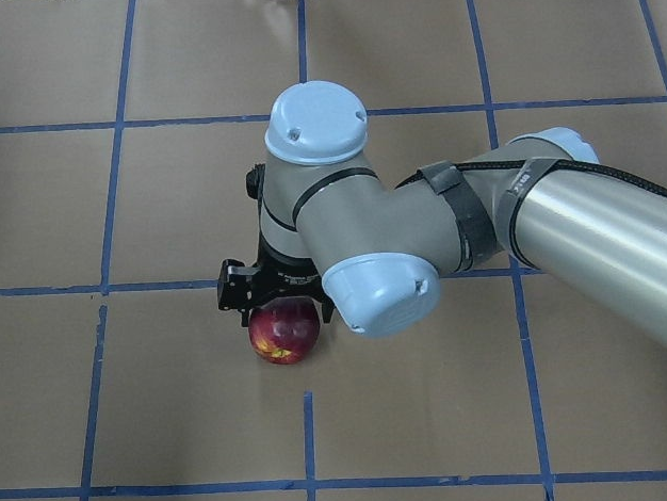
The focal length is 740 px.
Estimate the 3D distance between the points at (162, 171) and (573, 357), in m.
0.546
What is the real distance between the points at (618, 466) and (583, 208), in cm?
42.1
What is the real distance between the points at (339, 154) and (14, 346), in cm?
50.5
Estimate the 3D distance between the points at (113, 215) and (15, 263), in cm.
13.2
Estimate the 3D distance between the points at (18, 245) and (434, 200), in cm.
58.9
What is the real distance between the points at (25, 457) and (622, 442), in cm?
64.1
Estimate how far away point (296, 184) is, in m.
0.572
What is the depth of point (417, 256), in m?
0.522
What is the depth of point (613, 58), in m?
0.991
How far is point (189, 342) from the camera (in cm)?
86.2
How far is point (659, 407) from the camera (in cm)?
80.1
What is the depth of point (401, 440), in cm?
80.0
